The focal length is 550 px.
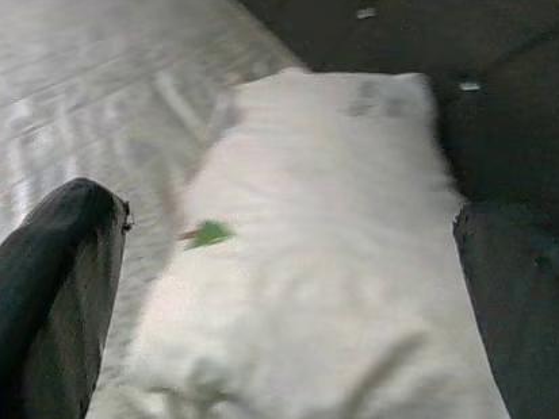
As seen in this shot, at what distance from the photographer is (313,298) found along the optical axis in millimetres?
448

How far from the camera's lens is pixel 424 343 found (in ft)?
1.393

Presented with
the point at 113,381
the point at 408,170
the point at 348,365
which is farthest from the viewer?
the point at 408,170

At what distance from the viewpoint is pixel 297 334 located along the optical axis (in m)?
0.436

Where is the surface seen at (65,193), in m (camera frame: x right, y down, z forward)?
(-0.035, -0.003, 0.088)

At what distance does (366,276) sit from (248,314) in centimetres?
10.2

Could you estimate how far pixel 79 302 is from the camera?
0.253 feet

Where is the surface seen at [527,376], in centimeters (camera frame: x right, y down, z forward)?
(3.7, 2.5, 8.5)

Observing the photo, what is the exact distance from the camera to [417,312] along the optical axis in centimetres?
43.9

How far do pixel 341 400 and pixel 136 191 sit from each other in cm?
44.0

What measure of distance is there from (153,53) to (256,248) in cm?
78.9

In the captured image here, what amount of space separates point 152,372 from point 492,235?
41.3 centimetres

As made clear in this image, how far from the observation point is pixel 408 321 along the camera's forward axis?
433 millimetres

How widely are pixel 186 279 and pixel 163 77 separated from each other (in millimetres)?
667

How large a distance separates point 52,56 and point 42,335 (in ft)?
3.670

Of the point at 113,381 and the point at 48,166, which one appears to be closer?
the point at 113,381

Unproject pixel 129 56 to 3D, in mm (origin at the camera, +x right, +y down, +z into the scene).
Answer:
(-311, -319, 1105)

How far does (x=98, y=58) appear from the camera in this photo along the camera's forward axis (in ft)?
3.512

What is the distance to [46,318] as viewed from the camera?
0.213 feet

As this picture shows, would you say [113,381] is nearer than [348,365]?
No

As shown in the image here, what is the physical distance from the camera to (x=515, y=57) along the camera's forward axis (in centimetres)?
70.5

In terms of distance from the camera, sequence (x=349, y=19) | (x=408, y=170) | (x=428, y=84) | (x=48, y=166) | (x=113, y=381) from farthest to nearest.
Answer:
1. (x=349, y=19)
2. (x=428, y=84)
3. (x=48, y=166)
4. (x=408, y=170)
5. (x=113, y=381)

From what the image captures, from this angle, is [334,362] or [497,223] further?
[334,362]
